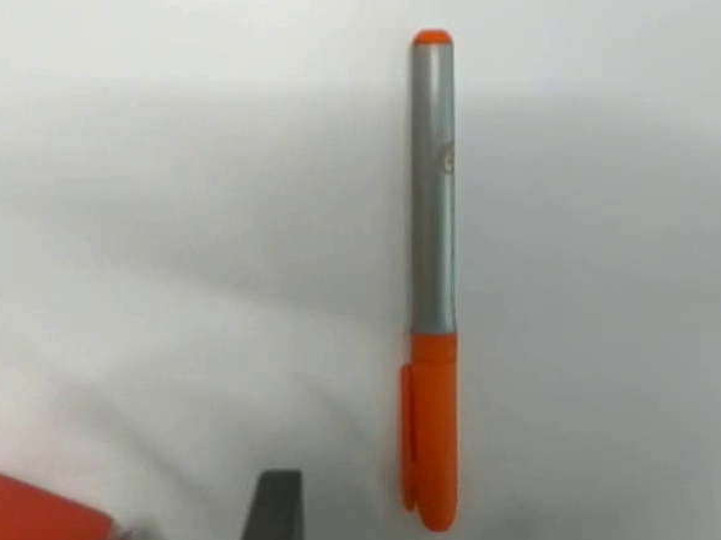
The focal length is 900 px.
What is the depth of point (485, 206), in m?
0.24
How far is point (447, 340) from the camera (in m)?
0.25
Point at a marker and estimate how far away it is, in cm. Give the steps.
Position in the image: (434, 265)
Edge pixels: (429, 31), (429, 530)
Size in pixels = 530 - 31 = 499 px
Physical size: about 13.9 cm
Distance from the camera = focal length * physical size / size in pixels = 900 * 13.9 / 499 = 25.1 cm
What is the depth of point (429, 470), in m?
0.26
